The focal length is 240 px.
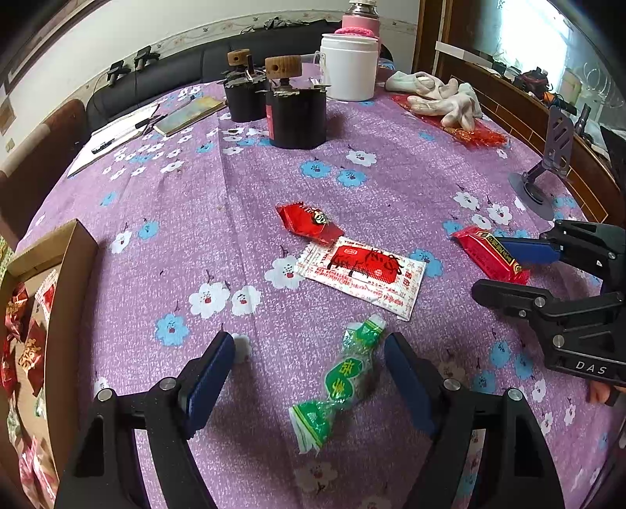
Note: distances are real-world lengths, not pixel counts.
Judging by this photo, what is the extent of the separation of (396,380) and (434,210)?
13.7 cm

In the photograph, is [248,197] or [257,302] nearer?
[257,302]

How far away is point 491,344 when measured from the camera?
113 mm

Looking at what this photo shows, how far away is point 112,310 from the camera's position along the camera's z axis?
0.128m

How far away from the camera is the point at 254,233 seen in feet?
0.517

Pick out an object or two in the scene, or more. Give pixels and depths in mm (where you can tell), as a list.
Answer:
- cardboard box (74, 273)
- green wrapped candy (339, 382): 95 mm
- small red packet (309, 222): 145 mm

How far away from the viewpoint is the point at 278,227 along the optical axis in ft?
0.527

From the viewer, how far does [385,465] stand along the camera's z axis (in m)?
0.085

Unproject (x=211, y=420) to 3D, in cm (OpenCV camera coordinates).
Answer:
(-5.1, 7.7, 9.9)

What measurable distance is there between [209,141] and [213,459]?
28.9 centimetres

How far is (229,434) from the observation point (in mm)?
96

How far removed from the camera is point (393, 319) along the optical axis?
126mm

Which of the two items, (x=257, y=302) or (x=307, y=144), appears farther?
(x=307, y=144)

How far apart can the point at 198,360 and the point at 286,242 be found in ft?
0.301

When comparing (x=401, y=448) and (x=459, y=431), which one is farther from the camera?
(x=401, y=448)

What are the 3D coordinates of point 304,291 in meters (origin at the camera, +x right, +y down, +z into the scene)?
(-0.003, 0.012, 0.137)

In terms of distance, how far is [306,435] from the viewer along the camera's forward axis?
3.23 inches

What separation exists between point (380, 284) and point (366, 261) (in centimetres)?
1.6
